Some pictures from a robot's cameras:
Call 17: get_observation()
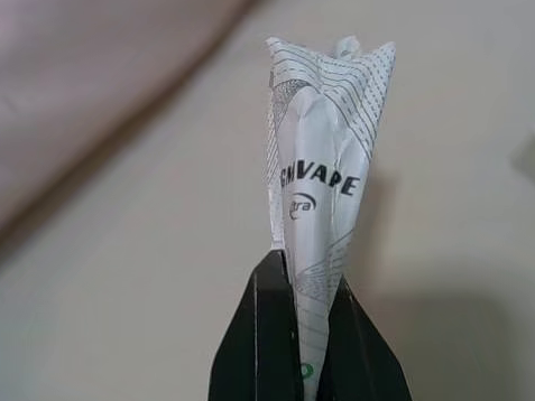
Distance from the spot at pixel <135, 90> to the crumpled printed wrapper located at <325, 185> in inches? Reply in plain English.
The vector from the crumpled printed wrapper located at <325, 185> to the spot at pixel <135, 90> has a length of 6.1 in.
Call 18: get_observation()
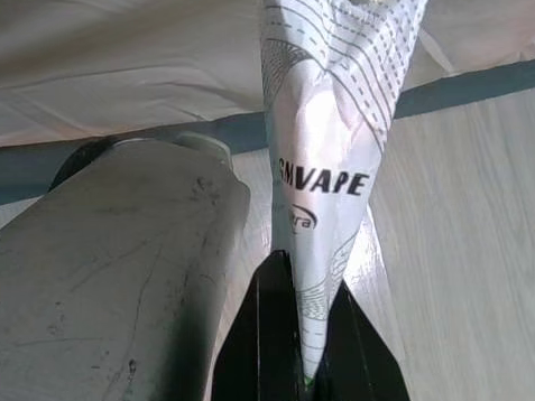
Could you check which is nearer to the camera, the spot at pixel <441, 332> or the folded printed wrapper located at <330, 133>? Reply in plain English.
Comparing how far the spot at pixel <441, 332> and the folded printed wrapper located at <330, 133> are from the camera, the nearer is the folded printed wrapper located at <330, 133>.
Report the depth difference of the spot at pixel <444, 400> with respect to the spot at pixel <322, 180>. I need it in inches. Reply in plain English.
The extra depth of the spot at pixel <444, 400> over the spot at pixel <322, 180> is 19.2 in.
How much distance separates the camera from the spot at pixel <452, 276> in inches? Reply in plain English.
The camera sees the spot at pixel <452, 276> at a depth of 22.0 in.
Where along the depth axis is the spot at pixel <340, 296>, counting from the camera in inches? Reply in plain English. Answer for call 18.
The spot at pixel <340, 296> appears at a camera distance of 3.1 in.
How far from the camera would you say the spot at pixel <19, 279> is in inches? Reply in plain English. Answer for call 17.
The estimated depth of the spot at pixel <19, 279> from the camera is 8.3 in.
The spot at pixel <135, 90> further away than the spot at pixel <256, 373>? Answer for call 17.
yes
